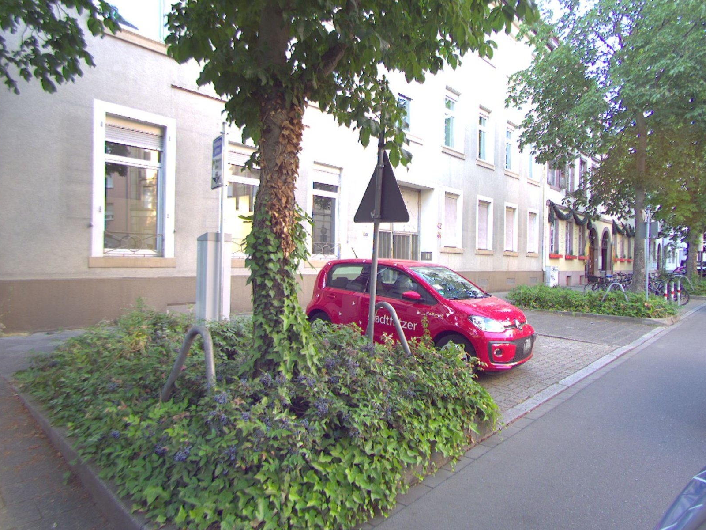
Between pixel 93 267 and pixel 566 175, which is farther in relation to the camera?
pixel 566 175

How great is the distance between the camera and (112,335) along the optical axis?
16.6ft

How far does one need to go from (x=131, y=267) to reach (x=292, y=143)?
6.08 meters

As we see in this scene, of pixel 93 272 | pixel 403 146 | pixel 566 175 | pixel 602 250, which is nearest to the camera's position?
pixel 403 146

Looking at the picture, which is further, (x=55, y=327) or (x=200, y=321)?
(x=55, y=327)

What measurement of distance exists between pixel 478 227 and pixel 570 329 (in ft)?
26.6

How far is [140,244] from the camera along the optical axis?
27.3ft

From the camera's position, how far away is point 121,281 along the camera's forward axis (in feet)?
26.0

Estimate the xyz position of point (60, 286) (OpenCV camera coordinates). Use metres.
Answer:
(-4.80, 0.33, 7.23)

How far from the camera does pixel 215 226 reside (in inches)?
1392

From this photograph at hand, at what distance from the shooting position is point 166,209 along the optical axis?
337 inches

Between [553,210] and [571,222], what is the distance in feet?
12.6

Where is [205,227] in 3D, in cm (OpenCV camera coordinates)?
(-1197, -292, 3570)

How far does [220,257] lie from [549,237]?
24.2 metres

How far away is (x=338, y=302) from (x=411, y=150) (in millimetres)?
3945

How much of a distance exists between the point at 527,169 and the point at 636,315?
1099 centimetres

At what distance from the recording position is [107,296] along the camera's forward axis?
7.74m

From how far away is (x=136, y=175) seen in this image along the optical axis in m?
14.5

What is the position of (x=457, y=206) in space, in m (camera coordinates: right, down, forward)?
(3.90, -2.10, 16.32)

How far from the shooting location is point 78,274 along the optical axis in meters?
7.48

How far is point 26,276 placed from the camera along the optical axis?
274 inches

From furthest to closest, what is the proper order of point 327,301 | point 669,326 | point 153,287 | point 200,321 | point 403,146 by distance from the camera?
1. point 669,326
2. point 153,287
3. point 327,301
4. point 200,321
5. point 403,146
